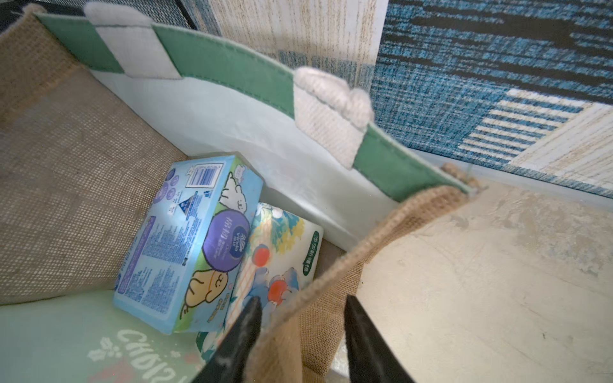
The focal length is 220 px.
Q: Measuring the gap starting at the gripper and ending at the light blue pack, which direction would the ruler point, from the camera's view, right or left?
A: left
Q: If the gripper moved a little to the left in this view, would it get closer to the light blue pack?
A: yes
